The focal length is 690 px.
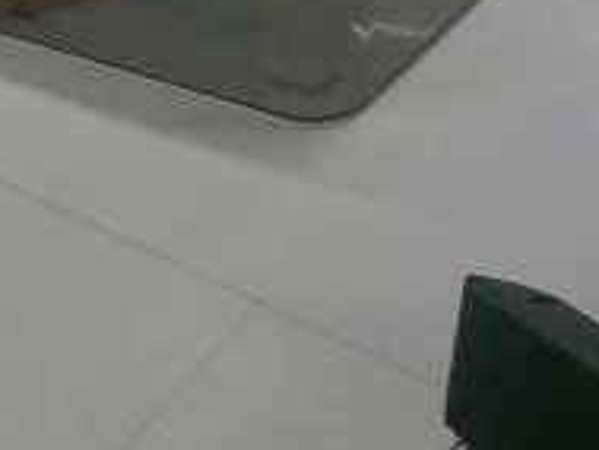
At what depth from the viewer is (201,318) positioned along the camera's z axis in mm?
190

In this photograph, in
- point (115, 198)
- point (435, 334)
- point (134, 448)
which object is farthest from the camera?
point (115, 198)

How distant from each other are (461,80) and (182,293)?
0.140 m

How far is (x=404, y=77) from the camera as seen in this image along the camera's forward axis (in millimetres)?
279

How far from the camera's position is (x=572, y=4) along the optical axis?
0.315 m

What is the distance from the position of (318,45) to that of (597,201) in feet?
0.316

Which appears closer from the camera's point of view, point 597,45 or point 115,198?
point 115,198

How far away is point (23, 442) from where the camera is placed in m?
0.160

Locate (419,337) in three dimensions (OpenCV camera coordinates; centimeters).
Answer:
(3.0, 2.9, 18.5)

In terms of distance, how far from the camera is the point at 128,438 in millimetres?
161

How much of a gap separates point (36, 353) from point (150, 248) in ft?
0.163

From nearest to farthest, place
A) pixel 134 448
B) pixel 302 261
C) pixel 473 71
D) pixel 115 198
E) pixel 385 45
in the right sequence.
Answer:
pixel 134 448 < pixel 302 261 < pixel 115 198 < pixel 385 45 < pixel 473 71

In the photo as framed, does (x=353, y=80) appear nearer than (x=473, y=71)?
Yes

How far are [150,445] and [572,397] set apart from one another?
0.108m

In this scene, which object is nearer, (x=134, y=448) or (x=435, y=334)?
(x=134, y=448)

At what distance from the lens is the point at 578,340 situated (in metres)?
0.085

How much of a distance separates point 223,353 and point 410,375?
0.155 ft

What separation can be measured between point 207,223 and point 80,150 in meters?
0.068

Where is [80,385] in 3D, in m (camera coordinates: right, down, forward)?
(-0.058, 0.042, 0.174)

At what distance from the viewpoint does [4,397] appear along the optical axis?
170 millimetres

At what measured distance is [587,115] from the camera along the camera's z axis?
10.11 inches

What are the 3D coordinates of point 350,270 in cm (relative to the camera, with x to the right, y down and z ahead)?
(1.4, 1.3, 20.4)

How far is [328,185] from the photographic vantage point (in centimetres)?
23.2
